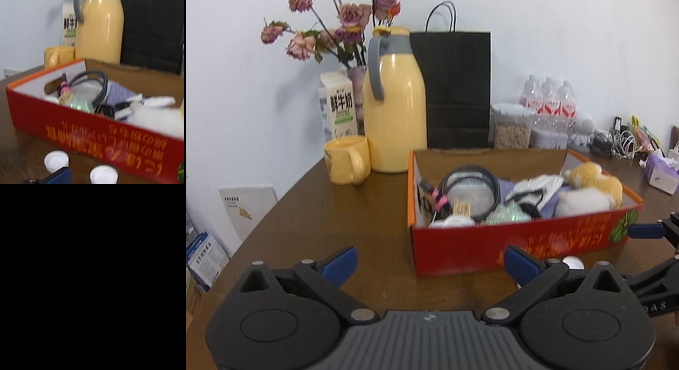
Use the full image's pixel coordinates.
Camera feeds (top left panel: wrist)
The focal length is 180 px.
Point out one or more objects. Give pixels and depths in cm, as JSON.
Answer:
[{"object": "red cardboard box", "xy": [106, 135], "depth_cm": 18.5}, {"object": "greenish ball", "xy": [80, 103], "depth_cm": 24.7}]

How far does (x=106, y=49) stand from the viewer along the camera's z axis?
507mm

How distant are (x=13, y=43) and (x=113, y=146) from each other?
1217 millimetres

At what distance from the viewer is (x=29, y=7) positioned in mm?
993

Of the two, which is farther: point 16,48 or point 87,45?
point 16,48

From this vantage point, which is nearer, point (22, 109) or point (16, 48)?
point (22, 109)

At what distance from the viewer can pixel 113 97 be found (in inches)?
12.48

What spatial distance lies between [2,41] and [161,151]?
4.650 ft

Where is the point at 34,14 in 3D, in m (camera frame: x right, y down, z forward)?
(-0.360, -0.467, 0.981)

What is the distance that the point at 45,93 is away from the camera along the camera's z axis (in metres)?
0.337

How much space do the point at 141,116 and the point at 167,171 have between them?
6.7 centimetres

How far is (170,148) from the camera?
0.497ft

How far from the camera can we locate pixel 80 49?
52.7 centimetres

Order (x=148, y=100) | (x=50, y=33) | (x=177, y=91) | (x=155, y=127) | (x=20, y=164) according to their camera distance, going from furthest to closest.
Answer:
1. (x=50, y=33)
2. (x=177, y=91)
3. (x=148, y=100)
4. (x=20, y=164)
5. (x=155, y=127)

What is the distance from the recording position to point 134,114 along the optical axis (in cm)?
20.3

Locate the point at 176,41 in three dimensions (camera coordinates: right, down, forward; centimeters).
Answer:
(24.3, -15.9, 49.0)

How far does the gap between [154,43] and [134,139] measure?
44.6 centimetres

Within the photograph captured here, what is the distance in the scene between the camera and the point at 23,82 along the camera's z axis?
11.44 inches
